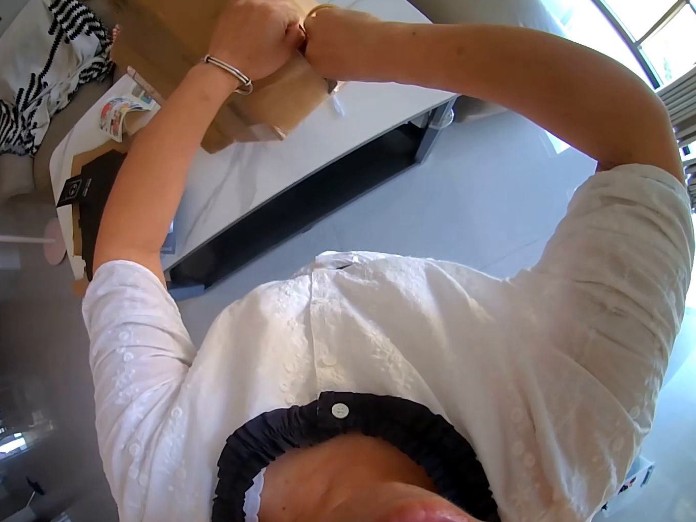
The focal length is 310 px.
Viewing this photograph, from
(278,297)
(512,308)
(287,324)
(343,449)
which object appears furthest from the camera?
(278,297)

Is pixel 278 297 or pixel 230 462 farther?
pixel 278 297

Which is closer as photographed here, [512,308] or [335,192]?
[512,308]

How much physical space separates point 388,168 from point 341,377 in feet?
4.016

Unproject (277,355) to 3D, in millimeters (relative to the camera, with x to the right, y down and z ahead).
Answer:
(-46, 64, 198)

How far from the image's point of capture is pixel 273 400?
6.65 inches

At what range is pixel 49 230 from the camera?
1517 mm

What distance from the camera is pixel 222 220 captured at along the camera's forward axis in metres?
0.666

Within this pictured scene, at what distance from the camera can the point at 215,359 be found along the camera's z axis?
19.6cm

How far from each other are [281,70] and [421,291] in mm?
261

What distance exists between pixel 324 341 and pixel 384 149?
46.44 inches

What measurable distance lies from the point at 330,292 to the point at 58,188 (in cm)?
111.9

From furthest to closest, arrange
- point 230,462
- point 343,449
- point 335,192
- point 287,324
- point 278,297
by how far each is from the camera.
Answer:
point 335,192, point 278,297, point 287,324, point 343,449, point 230,462

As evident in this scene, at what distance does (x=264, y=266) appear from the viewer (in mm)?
1393

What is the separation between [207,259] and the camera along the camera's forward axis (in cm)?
126.0

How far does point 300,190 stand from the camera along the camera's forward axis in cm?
128.9

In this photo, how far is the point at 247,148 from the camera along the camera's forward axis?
2.166ft

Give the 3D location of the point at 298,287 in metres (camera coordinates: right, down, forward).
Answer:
(-0.045, 0.024, 0.281)

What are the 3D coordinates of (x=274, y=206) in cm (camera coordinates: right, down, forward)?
(-31.2, -23.7, 130.6)

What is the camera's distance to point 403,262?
0.949ft

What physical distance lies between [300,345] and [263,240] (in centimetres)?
119.0

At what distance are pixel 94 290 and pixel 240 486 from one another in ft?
0.611

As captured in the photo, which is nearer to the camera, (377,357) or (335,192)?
(377,357)
